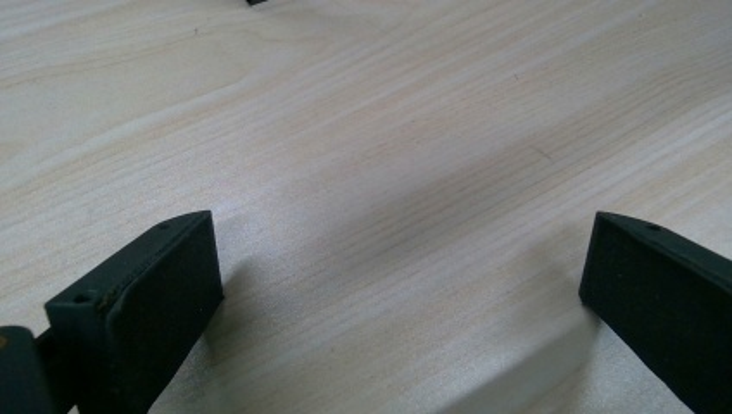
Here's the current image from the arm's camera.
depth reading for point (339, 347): 9.2 cm
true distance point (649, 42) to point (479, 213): 10.0 cm
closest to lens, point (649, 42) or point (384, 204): point (384, 204)
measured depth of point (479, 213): 10.8 cm
